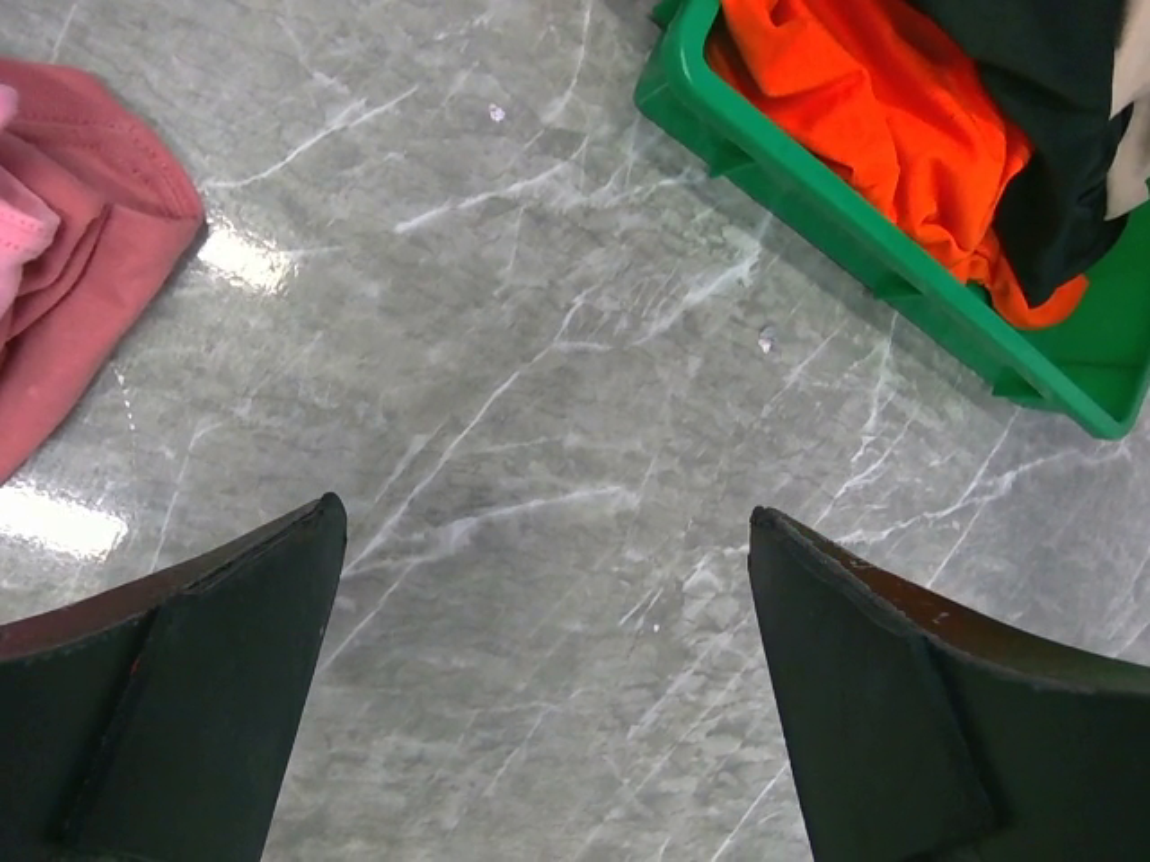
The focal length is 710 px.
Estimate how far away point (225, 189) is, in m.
0.256
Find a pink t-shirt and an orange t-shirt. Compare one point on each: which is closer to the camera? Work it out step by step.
Pink t-shirt: pixel (72, 234), depth ≈ 21.0 cm
Orange t-shirt: pixel (863, 108), depth ≈ 29.9 cm
Comparison: 21.0 < 29.9
Closer: pink t-shirt
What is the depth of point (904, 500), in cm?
43.2
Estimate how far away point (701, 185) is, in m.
0.342
